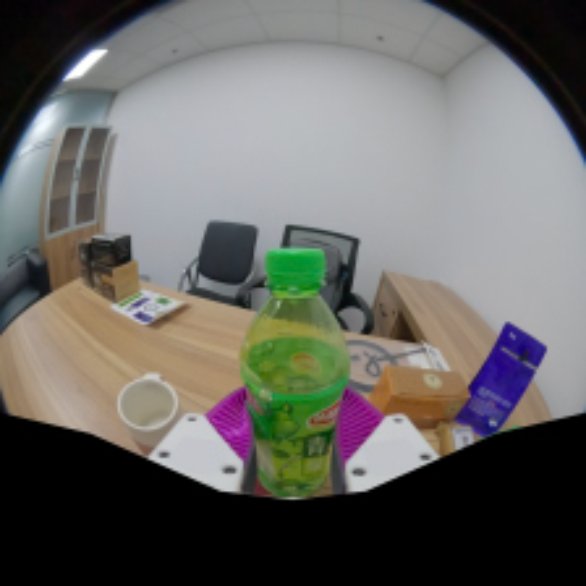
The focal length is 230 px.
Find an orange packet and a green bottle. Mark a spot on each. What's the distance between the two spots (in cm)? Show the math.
Orange packet: at (419, 393), depth ~ 25.3 cm
Green bottle: at (294, 367), depth ~ 8.8 cm
Offset in the image plane ~ 20.2 cm
Depth offset = 25.3 - 8.8 = 16.5 cm
Distance = sqrt(offset in the image plane**2 + depth offset**2) = sqrt(20.2**2 + 16.5**2) = 26.1 cm
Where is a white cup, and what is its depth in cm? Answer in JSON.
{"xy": [147, 404], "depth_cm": 20.3}
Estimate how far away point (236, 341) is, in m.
0.439
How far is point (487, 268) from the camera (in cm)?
79.8
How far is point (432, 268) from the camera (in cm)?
142.7
